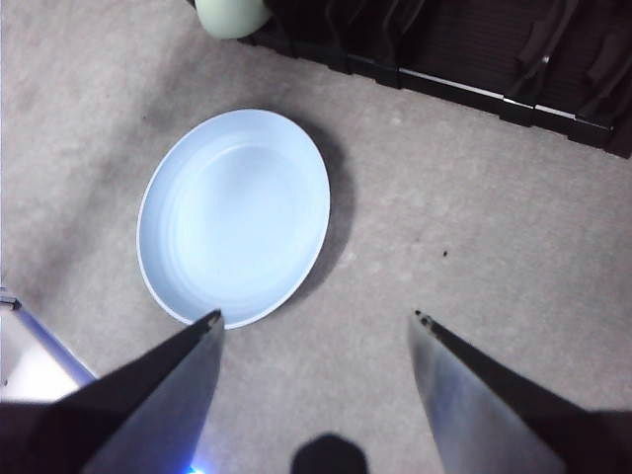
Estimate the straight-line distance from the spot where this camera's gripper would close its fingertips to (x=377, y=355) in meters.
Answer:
0.22

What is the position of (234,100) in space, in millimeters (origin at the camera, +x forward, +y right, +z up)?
(458, -92, 139)

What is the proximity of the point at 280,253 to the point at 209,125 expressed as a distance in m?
0.14

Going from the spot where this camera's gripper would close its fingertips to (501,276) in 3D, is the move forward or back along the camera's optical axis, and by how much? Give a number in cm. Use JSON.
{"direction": "forward", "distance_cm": 18.8}

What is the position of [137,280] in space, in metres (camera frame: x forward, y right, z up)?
(0.450, -0.188, -0.046)

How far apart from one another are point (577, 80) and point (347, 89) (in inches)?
7.27

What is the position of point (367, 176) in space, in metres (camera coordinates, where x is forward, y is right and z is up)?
(0.381, 0.038, 0.051)

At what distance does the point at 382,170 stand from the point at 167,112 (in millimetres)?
261

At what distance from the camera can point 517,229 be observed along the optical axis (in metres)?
0.33

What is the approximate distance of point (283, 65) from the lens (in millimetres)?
444

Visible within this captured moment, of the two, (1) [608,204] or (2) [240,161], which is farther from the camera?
(2) [240,161]

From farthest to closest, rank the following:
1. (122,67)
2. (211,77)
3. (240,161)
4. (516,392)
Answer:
(122,67), (211,77), (240,161), (516,392)

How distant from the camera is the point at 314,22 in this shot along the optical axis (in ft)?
1.36

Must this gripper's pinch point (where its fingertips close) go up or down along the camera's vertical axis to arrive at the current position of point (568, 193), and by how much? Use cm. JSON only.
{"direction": "up", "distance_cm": 5.6}

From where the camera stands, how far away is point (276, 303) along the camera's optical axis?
35.6 centimetres

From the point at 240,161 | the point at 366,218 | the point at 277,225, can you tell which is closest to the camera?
the point at 366,218

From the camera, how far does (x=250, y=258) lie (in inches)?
15.85

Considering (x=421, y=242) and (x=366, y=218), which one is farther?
(x=366, y=218)

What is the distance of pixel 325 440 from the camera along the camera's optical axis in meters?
0.34

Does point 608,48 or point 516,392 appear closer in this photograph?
point 516,392

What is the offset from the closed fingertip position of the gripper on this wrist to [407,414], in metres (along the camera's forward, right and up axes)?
(0.191, 0.061, -0.104)

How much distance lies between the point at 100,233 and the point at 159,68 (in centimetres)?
19.8

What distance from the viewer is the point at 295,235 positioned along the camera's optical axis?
38.9 cm

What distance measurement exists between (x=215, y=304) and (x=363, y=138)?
0.649ft

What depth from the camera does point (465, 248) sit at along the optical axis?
0.34 m

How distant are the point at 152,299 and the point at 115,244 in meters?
0.08

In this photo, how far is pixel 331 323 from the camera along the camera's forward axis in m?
0.36
